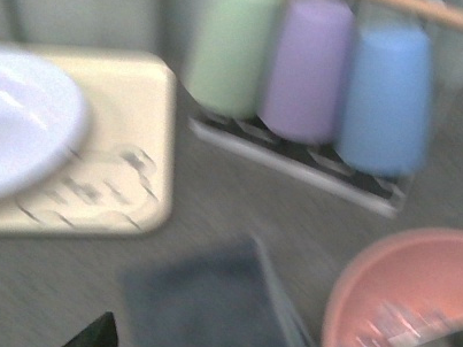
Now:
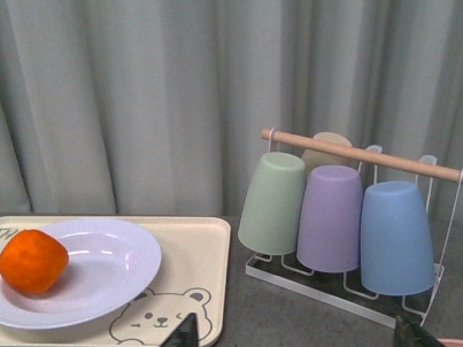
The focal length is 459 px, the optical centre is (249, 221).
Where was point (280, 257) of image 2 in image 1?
[240, 118]
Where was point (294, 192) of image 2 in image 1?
[266, 32]
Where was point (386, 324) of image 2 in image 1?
[363, 204]
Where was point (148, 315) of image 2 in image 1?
[74, 186]
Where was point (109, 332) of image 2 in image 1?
[22, 207]
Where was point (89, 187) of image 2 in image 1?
out of view
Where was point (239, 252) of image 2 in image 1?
[186, 105]
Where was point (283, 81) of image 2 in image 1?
out of view
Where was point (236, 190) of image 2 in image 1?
[179, 26]
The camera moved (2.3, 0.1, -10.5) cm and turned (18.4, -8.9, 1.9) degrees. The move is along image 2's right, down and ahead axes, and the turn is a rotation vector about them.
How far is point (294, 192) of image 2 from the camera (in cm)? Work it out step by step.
In image 1: (266, 32)
Lens distortion: small
Without the rotation = (266, 32) rotated by (-18.4, 8.9, -1.9) degrees = (331, 186)
Parallax in x = 331 - 294 = 37 px
Pixels from centre = 331 - 249 = 82 px
Depth = (focal length * move right - pixels from centre * move ahead) / parallax = (459 * 2.3 - 82 * (-10.5)) / 37 = (1055.7 - (-861)) / 37 = 1916.7 / 37 = 51.8 cm
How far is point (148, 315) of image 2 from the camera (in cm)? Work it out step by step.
In image 1: (74, 186)
Lens distortion: small
Without the rotation = (74, 186) rotated by (-18.4, 8.9, -1.9) degrees = (150, 339)
Parallax in y = 339 - 315 = 24 px
Pixels from centre = 339 - 221 = 118 px
Depth = (focal length * move down - pixels from centre * move ahead) / parallax = (459 * 0.1 - 118 * (-10.5)) / 24 = (45.9 - (-1239)) / 24 = 1284.9 / 24 = 53.5 cm
